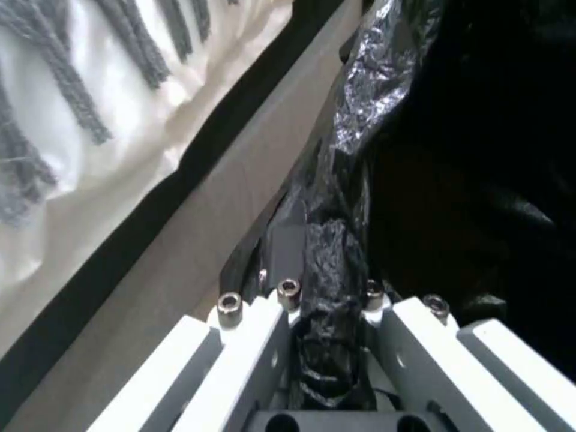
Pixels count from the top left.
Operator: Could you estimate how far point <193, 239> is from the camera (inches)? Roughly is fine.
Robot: 19 in.
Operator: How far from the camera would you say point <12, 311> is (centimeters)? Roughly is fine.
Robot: 24 cm.
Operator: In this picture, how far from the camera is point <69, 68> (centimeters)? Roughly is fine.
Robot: 23 cm.
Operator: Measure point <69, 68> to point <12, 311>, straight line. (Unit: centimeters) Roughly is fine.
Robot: 16 cm.
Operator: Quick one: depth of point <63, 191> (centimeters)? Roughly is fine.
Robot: 24 cm.
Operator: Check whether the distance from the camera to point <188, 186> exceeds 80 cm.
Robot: Nope.
